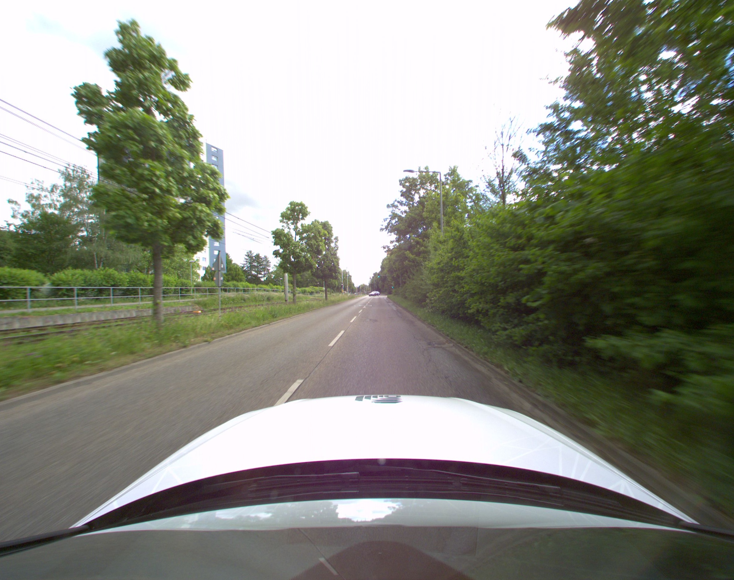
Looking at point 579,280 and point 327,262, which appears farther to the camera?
point 327,262

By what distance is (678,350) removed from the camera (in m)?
2.27

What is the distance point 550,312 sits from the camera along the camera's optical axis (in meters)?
4.13

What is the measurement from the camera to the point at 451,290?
32.3 feet

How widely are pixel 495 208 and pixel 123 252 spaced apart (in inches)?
2098

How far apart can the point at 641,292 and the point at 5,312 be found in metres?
24.1

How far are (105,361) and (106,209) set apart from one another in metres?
3.73

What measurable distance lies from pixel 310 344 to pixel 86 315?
1519cm

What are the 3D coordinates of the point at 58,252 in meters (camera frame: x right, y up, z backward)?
(-44.43, 5.39, -41.47)

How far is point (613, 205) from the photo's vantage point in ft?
8.48

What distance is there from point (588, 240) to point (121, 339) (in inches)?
372

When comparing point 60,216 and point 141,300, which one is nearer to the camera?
point 141,300

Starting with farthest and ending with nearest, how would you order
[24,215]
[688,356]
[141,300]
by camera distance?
[24,215]
[141,300]
[688,356]

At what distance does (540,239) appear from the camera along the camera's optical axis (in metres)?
3.63

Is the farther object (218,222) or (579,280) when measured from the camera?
(218,222)

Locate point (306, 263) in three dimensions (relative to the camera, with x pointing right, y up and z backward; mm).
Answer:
(-4483, 1955, -20974)

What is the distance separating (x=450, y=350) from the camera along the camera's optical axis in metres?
7.00

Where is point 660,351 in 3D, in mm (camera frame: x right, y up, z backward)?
(2526, -519, -2330)

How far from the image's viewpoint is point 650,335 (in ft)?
8.27

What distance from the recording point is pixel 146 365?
601 cm

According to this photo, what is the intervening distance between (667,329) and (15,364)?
28.1 feet

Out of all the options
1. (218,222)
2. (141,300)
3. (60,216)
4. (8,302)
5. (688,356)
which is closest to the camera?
(688,356)

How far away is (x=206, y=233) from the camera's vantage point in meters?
9.13
